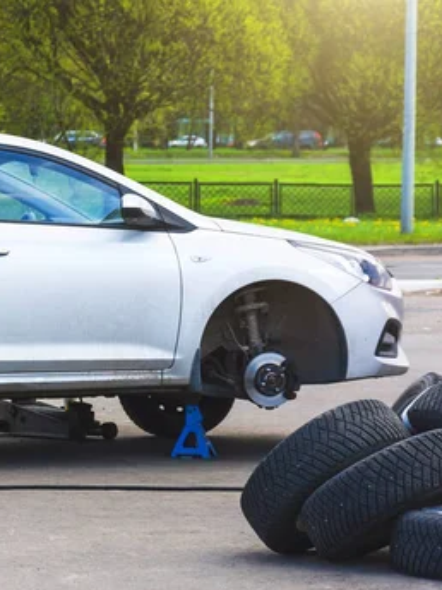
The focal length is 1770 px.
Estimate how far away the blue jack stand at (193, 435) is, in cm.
973.4
